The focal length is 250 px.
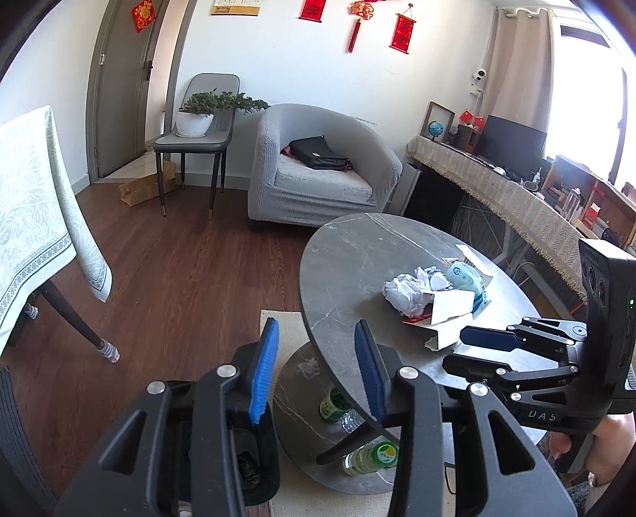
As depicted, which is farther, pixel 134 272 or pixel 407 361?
pixel 134 272

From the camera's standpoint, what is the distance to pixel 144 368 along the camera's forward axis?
565mm

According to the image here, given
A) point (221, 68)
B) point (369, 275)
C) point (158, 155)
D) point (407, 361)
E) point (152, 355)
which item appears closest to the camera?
point (407, 361)

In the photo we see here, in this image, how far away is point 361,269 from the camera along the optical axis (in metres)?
0.316

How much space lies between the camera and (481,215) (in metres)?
1.448

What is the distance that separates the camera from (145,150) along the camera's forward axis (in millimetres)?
2036

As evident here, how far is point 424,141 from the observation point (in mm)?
1457

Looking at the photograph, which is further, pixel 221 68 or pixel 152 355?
pixel 221 68

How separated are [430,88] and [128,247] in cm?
216.4

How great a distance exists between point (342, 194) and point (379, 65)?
105.1cm

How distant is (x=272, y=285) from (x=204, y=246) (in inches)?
15.92

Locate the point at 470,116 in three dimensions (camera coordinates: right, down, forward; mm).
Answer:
(1215, -1157, 1379)

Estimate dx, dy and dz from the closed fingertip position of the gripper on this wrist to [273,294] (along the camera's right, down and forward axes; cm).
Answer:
(-16.9, 8.7, 83.0)

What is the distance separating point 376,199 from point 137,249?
1218mm

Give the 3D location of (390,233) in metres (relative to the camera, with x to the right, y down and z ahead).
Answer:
(0.135, -0.055, 0.426)

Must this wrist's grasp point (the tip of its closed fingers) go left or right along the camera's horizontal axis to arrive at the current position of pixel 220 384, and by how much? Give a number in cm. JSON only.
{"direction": "left", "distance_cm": 3.1}

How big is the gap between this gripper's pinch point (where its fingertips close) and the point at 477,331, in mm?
148

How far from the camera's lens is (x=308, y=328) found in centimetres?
22.5

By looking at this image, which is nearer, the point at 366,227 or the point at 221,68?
the point at 366,227

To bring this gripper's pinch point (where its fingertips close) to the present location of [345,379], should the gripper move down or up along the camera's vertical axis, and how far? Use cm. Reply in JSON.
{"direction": "down", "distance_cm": 6.2}

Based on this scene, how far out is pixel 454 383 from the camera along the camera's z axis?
19.8cm

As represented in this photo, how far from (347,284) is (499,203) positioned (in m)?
1.071

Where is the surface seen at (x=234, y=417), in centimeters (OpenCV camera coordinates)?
(-2.6, 4.9, 6.3)

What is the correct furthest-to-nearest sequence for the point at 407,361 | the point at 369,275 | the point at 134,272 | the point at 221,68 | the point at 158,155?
the point at 221,68
the point at 158,155
the point at 134,272
the point at 369,275
the point at 407,361

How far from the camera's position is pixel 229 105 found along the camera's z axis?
1091 millimetres

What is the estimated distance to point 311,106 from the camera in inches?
51.81

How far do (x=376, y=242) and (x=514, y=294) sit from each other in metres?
0.327
